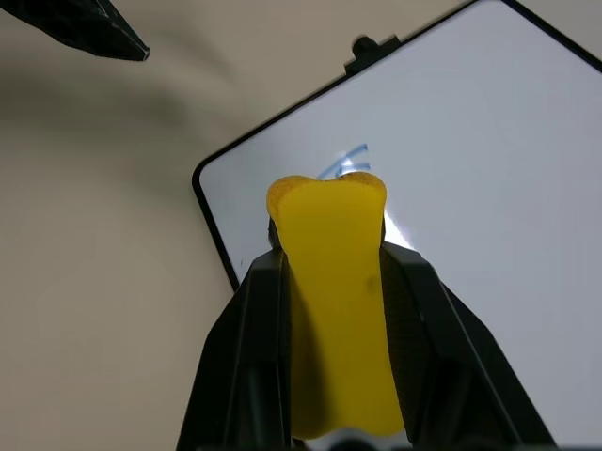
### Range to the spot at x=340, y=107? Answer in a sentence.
The spot at x=340, y=107 appears at a camera distance of 19.4 centimeters.

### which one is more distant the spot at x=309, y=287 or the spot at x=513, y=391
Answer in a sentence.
In this photo, of the spot at x=309, y=287 and the spot at x=513, y=391, the more distant one is the spot at x=309, y=287.

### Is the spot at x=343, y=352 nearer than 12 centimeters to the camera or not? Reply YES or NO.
YES.

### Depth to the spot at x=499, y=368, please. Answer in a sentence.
The camera is separated from the spot at x=499, y=368 by 6.1 centimeters.

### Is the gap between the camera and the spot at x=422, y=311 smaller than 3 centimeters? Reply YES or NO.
NO.

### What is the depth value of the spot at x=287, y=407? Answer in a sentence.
Seen from the camera, the spot at x=287, y=407 lies at a depth of 6.6 centimeters.

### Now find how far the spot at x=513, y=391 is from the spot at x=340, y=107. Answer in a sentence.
Going straight from the spot at x=340, y=107 to the spot at x=513, y=391 covers 16.3 centimeters.

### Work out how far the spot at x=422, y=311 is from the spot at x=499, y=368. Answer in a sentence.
A straight line from the spot at x=422, y=311 to the spot at x=499, y=368 would be 1.5 centimeters long.

